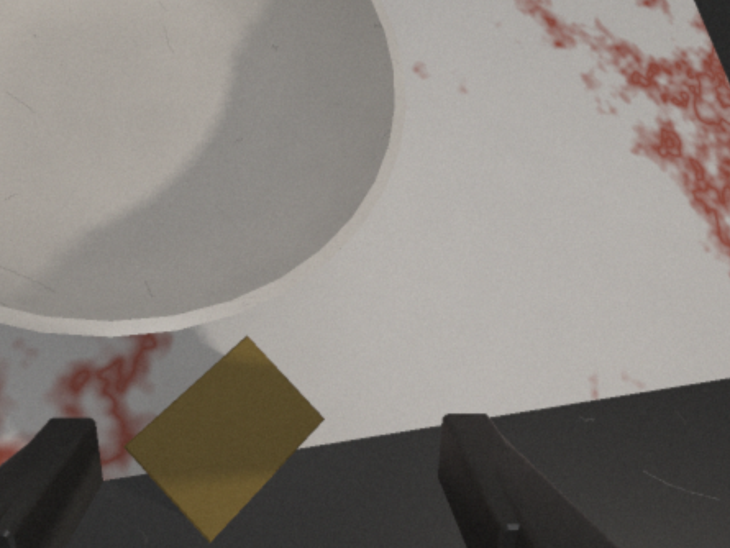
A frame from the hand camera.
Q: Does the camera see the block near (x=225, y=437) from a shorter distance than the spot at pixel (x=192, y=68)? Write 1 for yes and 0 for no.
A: 1
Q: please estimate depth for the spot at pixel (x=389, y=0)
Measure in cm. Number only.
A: 19.1
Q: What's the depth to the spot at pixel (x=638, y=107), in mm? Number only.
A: 218
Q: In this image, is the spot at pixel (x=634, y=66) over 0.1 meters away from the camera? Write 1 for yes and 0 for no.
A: 1
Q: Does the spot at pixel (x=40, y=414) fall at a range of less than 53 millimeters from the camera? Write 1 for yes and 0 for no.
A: 0
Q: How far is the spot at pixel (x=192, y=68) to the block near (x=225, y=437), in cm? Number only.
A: 10.8
